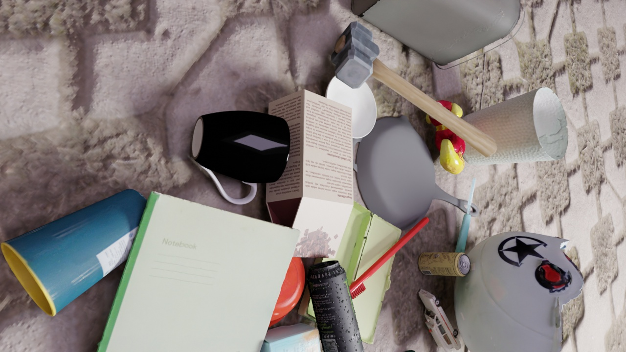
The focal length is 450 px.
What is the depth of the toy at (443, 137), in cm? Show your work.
Opposite edges: (443, 100), (448, 172)
Actual size across the line of sight: about 13.2 cm
Size in the image = sqrt((448 - 443)^2 + (172 - 100)^2) = 72 px
Distance = focal length * actual size / size in the image = 450 * 13.2 / 72 = 82.5 cm
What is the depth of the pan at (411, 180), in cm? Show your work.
Opposite edges: (394, 117), (463, 211)
Actual size across the line of sight: about 20.7 cm
Size in the image = sqrt((463 - 394)^2 + (211 - 117)^2) = 117 px
Distance = focal length * actual size / size in the image = 450 * 20.7 / 117 = 79.6 cm
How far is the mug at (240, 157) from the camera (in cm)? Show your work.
Opposite edges: (191, 152), (289, 152)
Actual size across the line of sight: about 12.0 cm
Size in the image = 289 - 191 = 98 px
Distance = focal length * actual size / size in the image = 450 * 12.0 / 98 = 55.1 cm
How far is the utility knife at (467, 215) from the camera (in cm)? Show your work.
Opposite edges: (474, 178), (459, 252)
Actual size across the line of sight: about 14.3 cm
Size in the image = sqrt((474 - 459)^2 + (252 - 178)^2) = 76 px
Distance = focal length * actual size / size in the image = 450 * 14.3 / 76 = 84.7 cm
